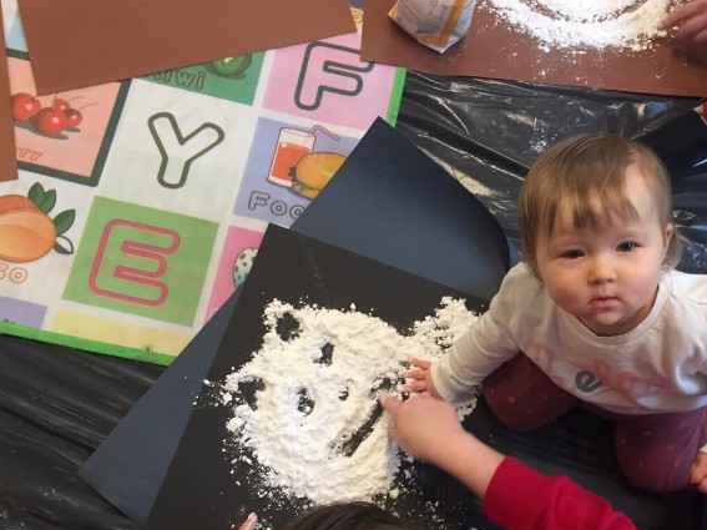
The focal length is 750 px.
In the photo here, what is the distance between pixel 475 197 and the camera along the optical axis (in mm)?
997

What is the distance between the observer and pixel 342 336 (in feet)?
2.95

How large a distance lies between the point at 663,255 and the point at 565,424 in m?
0.32

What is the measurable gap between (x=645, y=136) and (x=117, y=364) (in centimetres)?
74

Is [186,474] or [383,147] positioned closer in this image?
[186,474]

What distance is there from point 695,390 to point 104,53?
87 centimetres

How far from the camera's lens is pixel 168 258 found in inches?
38.0

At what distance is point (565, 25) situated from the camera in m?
1.10

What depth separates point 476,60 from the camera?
108 cm

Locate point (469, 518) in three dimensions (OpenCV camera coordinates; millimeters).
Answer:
(133, 289, 832)

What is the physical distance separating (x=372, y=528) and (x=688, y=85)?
85 cm

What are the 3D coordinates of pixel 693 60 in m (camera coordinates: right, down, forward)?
(0.49, -0.29, 1.09)

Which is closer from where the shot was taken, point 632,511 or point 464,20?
point 632,511

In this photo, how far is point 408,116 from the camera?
1.05 metres

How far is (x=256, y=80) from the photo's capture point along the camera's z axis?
3.48 ft

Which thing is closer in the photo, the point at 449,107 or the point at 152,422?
the point at 152,422

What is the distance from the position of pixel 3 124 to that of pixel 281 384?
52 centimetres

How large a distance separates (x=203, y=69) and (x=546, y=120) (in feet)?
1.58

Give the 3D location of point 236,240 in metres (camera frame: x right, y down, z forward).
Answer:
(-0.15, -0.03, 0.98)

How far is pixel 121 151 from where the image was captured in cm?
101

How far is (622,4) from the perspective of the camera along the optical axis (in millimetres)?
1122
